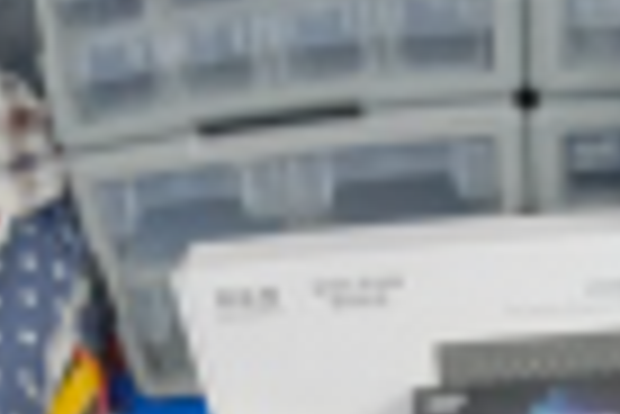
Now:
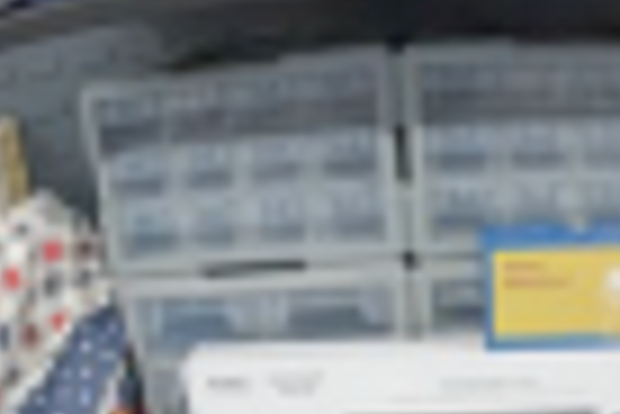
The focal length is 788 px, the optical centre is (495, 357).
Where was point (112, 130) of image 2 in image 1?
out of view
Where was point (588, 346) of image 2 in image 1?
out of view
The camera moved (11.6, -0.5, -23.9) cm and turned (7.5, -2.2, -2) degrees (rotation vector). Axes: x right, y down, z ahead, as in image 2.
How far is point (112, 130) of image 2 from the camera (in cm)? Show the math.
Same point in image 1: out of view, so can't triangulate
Estimated depth ≈ 62.8 cm
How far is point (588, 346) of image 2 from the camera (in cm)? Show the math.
Same point in image 1: out of view, so can't triangulate
Estimated depth ≈ 66.3 cm
